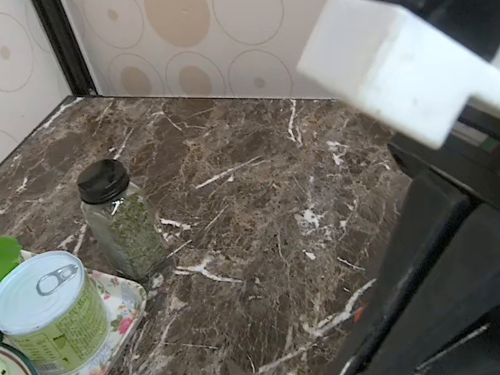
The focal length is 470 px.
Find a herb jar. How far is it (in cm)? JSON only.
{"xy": [116, 211], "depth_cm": 39.9}
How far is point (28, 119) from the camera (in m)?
0.724
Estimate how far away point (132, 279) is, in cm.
45.1
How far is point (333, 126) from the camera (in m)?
0.576
